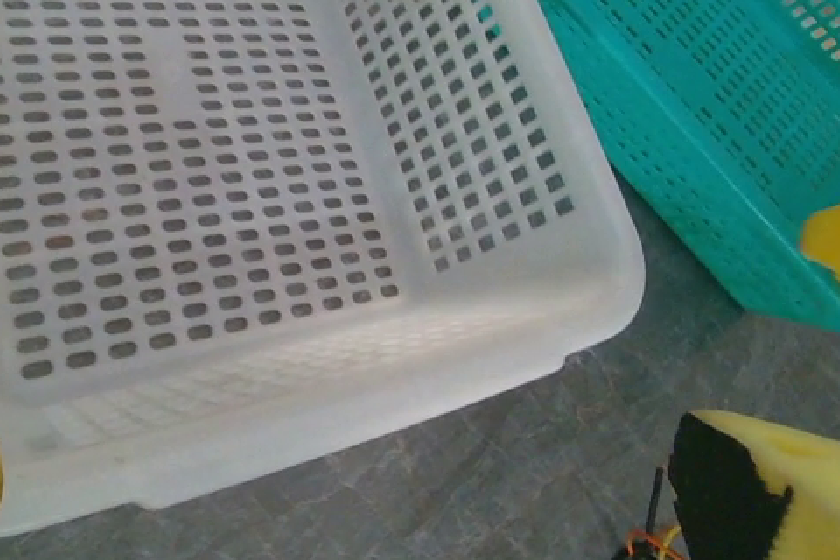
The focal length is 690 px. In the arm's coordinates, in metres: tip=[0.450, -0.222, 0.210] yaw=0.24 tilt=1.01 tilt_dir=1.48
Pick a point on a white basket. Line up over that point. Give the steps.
White basket: at (196, 174)
Where the gripper would land: (170, 494)
Gap right in the picture ≈ 0.022 m
Gap up in the picture ≈ 0.139 m
Picture right, in the arm's axes = (cos(yaw), sin(yaw)) = (cos(0.24), sin(0.24)) = (0.971, 0.238)
Picture up, in the arm's axes = (-sin(yaw), cos(yaw)) = (-0.238, 0.971)
Move = gap right * picture right + gap up * picture up = 0.022 * (0.971, 0.238) + 0.139 * (-0.238, 0.971) = (-0.012, 0.140) m
Target = tip + move = (0.450, -0.222) + (-0.012, 0.140) = (0.438, -0.082) m
Length of the move = sqrt((-0.012)^2 + 0.140^2) = 0.141 m
Already lined up (within 0.02 m)? 0.141 >= 0.02, so no
